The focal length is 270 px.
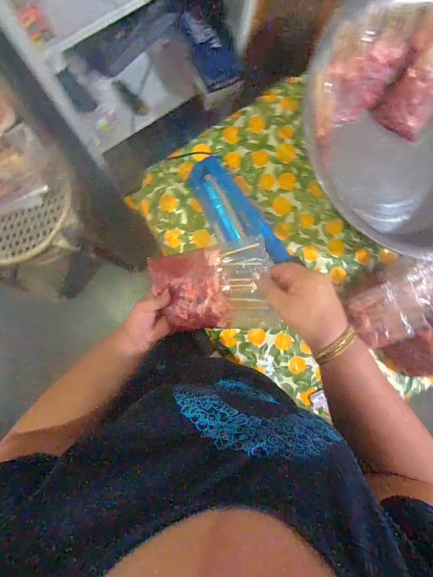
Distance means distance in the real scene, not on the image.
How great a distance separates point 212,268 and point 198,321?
9.0 centimetres

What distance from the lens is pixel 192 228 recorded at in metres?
0.682

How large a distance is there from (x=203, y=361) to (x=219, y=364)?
2.9cm

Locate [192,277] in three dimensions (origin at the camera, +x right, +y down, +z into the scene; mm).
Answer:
(-38, -17, 421)

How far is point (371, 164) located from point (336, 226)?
0.740 feet

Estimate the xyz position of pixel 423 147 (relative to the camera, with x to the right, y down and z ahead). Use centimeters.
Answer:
(56.2, -38.4, 73.0)

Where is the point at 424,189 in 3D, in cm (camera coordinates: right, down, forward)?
(58.4, -28.0, 75.6)

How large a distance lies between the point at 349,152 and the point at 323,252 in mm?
301

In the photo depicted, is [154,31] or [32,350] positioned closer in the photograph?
[154,31]

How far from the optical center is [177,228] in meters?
0.666

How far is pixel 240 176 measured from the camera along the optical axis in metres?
0.692

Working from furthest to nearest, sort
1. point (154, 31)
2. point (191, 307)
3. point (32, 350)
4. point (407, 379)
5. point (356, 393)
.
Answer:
point (32, 350)
point (407, 379)
point (154, 31)
point (191, 307)
point (356, 393)

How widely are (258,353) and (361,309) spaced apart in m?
0.265

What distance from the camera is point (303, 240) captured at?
27.77 inches

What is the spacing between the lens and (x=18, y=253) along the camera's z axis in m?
0.726

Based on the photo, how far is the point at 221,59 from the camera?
713 mm

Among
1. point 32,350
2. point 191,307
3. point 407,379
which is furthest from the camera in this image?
point 32,350

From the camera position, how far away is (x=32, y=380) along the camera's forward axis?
105.2 centimetres

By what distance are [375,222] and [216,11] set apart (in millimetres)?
655

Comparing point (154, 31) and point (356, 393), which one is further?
point (154, 31)

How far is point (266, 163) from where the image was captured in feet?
2.302

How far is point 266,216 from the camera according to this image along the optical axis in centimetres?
69.1
